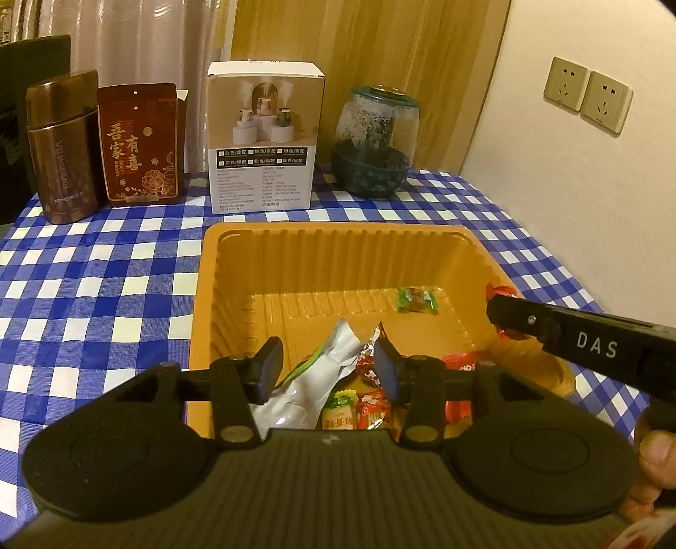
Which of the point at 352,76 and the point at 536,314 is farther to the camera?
the point at 352,76

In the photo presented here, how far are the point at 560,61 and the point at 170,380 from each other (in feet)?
2.181

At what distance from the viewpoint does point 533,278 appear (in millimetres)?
398

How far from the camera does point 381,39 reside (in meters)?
0.415

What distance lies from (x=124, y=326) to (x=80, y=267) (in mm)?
112

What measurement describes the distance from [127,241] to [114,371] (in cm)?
17.7

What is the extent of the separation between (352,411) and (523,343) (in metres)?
0.162

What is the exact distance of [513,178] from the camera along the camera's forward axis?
53.0 centimetres

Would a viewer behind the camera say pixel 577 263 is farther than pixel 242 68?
Yes

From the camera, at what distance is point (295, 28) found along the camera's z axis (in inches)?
14.57

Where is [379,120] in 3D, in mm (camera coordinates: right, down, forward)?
(68, -201, 399)

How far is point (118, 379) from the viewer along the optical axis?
0.196m

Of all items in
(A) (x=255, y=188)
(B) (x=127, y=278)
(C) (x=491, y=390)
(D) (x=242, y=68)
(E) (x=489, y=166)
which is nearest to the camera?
(C) (x=491, y=390)

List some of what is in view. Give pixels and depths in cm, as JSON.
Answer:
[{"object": "silver wrapper", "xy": [313, 380], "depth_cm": 21.0}, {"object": "desk", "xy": [106, 262], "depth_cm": 28.5}]

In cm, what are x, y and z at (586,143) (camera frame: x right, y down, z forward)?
(42.5, -20.4, 36.2)

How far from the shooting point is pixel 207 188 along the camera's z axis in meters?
0.437

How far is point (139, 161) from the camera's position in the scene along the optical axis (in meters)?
0.333

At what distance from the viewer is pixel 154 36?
83.5 cm
